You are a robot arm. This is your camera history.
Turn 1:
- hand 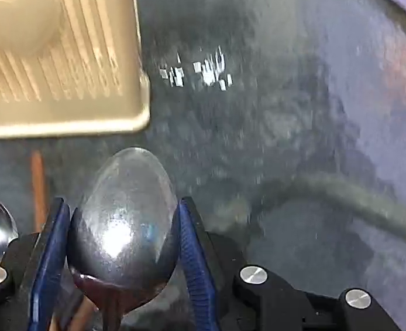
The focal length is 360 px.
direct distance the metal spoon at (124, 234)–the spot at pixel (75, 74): 14 cm
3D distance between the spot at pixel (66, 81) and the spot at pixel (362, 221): 21 cm
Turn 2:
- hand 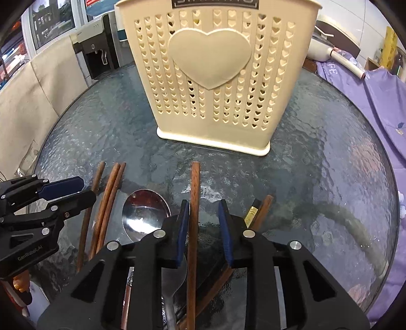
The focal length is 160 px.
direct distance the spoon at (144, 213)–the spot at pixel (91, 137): 17 cm
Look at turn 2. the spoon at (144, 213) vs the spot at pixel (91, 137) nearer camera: the spoon at (144, 213)
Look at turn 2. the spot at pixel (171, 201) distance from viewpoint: 14 cm
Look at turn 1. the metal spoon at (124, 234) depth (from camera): 11 cm
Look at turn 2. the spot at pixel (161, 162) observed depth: 16 cm
